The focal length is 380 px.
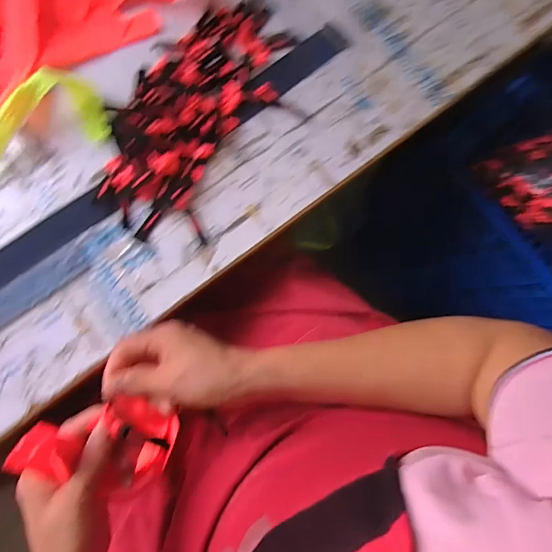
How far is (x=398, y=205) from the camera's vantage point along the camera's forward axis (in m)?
0.77

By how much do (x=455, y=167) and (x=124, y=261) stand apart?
588 mm

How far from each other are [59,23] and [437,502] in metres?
0.56

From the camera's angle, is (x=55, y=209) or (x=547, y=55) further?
(x=547, y=55)

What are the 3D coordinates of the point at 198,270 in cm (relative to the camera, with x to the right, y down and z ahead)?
(-8.6, -0.7, 41.7)

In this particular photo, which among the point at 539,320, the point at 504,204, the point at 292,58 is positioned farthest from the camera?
the point at 539,320

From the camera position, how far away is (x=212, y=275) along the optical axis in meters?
0.42

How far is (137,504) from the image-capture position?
1.329ft

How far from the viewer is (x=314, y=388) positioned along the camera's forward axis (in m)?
0.33

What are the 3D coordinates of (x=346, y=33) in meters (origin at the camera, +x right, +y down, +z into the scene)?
(0.086, -0.298, 0.460)

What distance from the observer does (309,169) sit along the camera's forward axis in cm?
44.4

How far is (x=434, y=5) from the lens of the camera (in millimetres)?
478

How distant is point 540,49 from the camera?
25.29 inches

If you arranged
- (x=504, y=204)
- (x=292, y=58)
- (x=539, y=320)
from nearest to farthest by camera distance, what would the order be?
(x=292, y=58) < (x=504, y=204) < (x=539, y=320)

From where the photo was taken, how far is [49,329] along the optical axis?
39.0 centimetres

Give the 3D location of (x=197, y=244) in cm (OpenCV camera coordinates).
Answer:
(-8.8, -3.6, 41.9)

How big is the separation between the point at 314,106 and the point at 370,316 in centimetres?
25.7

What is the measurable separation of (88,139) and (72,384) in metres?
0.26

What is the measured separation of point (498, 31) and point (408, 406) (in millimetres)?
484

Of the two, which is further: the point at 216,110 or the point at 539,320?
the point at 539,320

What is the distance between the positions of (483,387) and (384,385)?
0.236 feet

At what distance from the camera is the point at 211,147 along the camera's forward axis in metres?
0.43

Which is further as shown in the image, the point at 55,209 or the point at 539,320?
the point at 539,320
